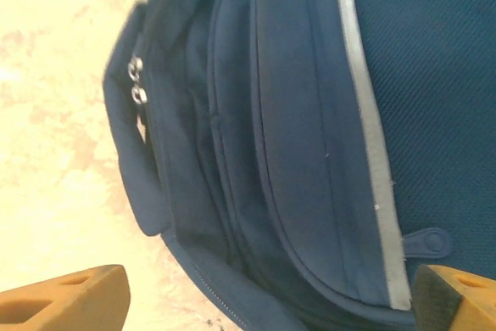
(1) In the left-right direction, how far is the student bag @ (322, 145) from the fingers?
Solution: Right by 2.5 centimetres.
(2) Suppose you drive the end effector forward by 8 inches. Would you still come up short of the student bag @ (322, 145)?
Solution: No.
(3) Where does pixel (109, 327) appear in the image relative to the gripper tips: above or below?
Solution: Below.
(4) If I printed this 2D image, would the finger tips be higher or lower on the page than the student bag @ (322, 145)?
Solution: Lower.
